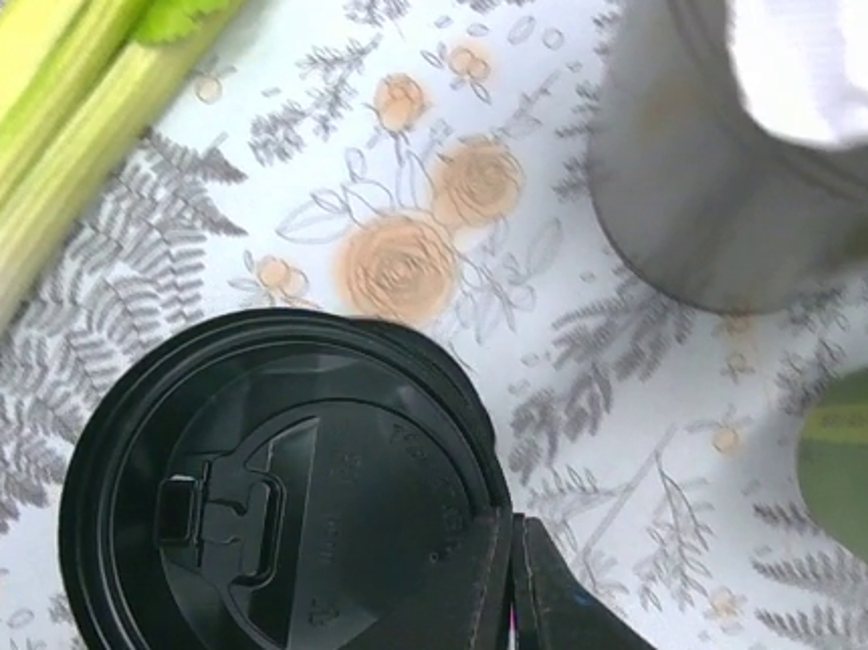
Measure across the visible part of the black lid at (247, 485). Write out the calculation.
Actual size ≈ 8.5 cm
Edge pixels: (65, 485), (505, 485)
Size in the image = 505 - 65 = 440 px
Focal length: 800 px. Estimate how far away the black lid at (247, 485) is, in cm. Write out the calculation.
Distance from the camera = focal length * actual size / size in the image = 800 * 8.5 / 440 = 15.5 cm
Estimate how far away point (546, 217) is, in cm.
27.3
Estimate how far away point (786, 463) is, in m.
0.278
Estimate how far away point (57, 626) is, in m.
0.277
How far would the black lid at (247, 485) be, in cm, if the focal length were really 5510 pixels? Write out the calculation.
Distance from the camera = focal length * actual size / size in the image = 5510 * 8.5 / 440 = 106.4 cm
